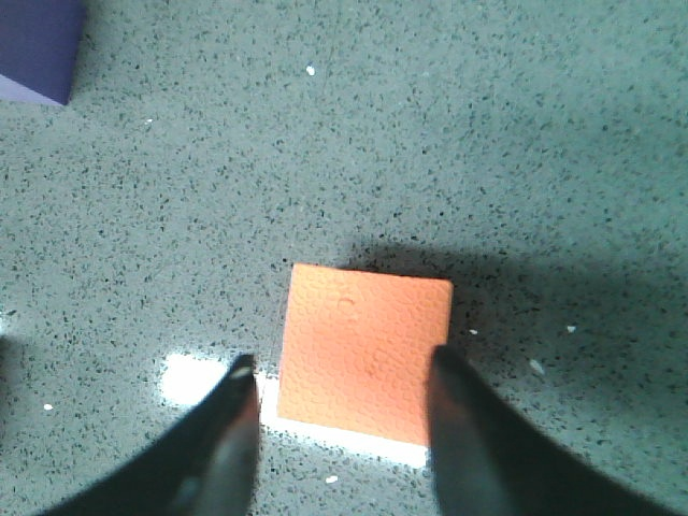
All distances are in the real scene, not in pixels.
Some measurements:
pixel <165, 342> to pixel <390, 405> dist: 5.5 inches
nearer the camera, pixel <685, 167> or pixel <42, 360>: pixel <685, 167>
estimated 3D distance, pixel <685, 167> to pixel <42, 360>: 13.1 inches
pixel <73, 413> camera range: 11.1 inches
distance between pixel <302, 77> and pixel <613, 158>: 6.1 inches
